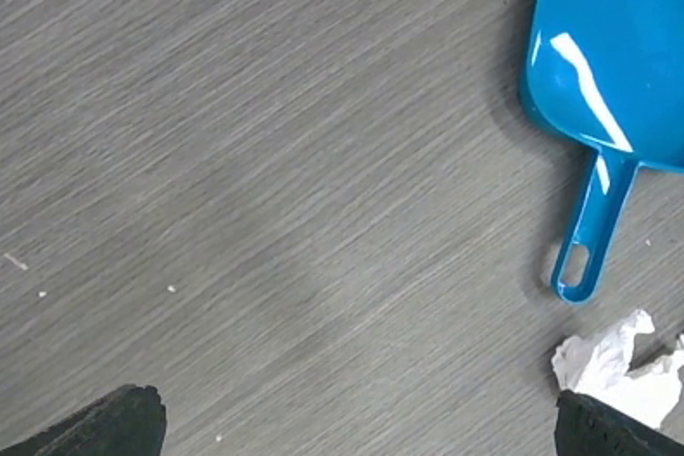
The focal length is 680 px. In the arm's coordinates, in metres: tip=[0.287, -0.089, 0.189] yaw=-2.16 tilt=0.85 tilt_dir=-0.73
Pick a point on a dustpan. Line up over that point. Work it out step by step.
Dustpan: pixel (641, 38)
Spot straight below the gripper: (301, 340)
Gap right in the image ~ 0.170 m
Gap up in the image ~ 0.151 m
Image right, in the arm's axes = (cos(yaw), sin(yaw)) = (cos(-2.16), sin(-2.16)) = (-0.556, -0.831)
Image up, in the arm's axes = (-sin(yaw), cos(yaw)) = (0.831, -0.556)
Move = gap right * image right + gap up * image up = 0.170 * (-0.556, -0.831) + 0.151 * (0.831, -0.556) = (0.031, -0.225) m
Target = tip + move = (0.287, -0.089) + (0.031, -0.225) = (0.318, -0.314) m
Distance to move = sqrt(0.031**2 + (-0.225)**2) = 0.227 m
Lined up to begin with (within 0.02 m)? 0.227 >= 0.02, so no
